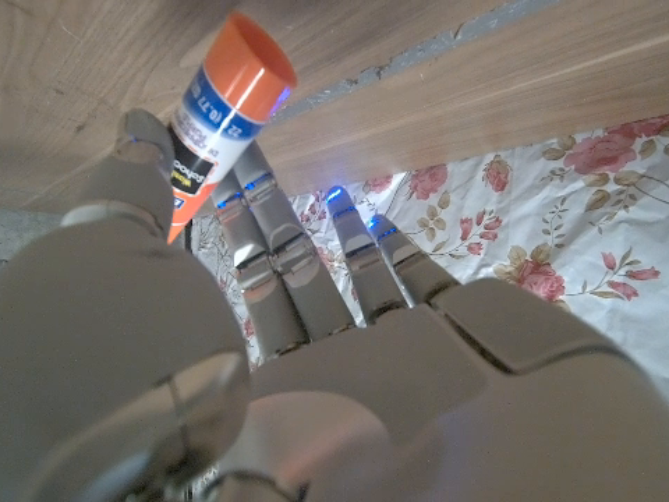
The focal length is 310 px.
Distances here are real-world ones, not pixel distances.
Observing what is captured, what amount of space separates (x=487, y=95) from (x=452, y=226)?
197mm

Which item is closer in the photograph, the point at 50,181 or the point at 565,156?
the point at 565,156

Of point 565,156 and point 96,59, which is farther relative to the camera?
point 565,156

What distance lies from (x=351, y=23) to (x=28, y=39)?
210mm

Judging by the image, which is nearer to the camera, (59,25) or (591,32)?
(59,25)

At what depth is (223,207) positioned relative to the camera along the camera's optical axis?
12.9 centimetres

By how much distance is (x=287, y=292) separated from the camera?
0.361 ft

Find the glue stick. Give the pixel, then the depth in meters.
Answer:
[209, 127], 0.102 meters

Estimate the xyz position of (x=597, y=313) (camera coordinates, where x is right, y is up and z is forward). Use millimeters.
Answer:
(287, -63, 344)

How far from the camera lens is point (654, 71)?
26.3cm

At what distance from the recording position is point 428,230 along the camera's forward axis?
18.90 inches

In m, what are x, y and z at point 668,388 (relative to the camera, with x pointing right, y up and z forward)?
(0.323, -0.122, 0.305)

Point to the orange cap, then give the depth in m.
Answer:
(250,70), 0.091 m

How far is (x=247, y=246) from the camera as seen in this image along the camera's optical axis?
12.1cm

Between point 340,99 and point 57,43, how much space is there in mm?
205

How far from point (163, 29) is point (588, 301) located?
17.93 inches

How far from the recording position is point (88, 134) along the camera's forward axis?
340 mm

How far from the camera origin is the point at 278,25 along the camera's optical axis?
0.199 metres

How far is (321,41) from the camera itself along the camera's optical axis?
21.3 cm
